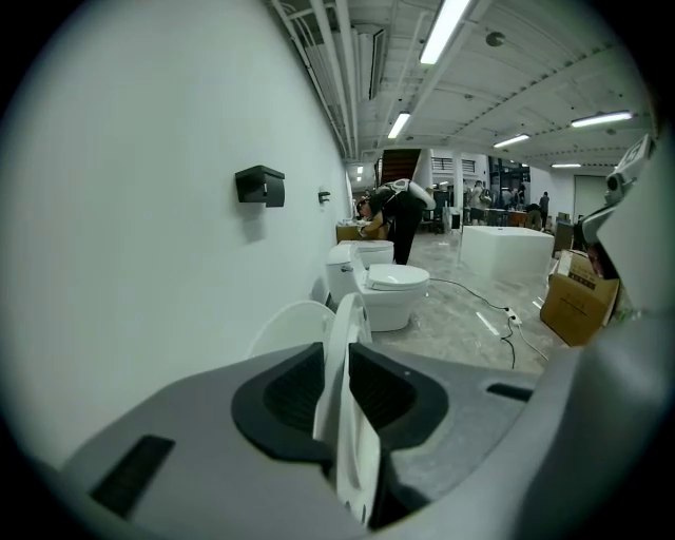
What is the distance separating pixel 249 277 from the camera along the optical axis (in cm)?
50.4

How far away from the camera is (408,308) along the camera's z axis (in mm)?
1129

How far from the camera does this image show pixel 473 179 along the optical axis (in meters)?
3.918

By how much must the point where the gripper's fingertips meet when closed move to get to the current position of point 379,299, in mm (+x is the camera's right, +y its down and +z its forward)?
(291, 158, 926)

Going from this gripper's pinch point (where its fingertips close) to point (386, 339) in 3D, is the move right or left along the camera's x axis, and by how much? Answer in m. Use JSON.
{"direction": "right", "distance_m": 0.385}

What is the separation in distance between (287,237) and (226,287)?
1.506ft

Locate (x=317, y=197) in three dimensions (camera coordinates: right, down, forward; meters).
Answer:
(-0.161, -0.669, 1.433)

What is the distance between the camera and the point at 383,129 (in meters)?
2.958

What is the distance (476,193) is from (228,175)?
19.444ft

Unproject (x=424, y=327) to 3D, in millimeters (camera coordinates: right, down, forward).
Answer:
(727, 485, 1142)

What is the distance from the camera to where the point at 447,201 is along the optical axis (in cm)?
418.8

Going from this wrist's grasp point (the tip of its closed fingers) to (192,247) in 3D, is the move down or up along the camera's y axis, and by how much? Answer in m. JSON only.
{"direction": "up", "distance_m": 0.102}

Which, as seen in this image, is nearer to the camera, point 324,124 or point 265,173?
point 265,173

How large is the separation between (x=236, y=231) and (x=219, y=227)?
0.068 metres

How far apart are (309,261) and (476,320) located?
149.2cm

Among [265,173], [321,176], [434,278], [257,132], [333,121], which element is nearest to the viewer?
[265,173]

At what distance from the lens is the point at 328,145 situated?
2.137 m

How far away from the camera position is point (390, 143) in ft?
12.131

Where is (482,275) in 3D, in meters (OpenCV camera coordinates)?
(2.013, 0.110, 1.702)

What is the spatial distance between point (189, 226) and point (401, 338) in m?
1.329

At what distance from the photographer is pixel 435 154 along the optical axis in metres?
4.003

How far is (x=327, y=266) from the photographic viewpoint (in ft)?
3.350

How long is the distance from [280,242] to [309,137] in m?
1.163

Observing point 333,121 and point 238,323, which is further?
point 333,121

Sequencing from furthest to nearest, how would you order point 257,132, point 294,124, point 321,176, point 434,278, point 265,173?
point 434,278, point 321,176, point 294,124, point 257,132, point 265,173

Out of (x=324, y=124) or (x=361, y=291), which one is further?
(x=324, y=124)

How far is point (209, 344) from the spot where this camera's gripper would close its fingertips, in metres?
0.417
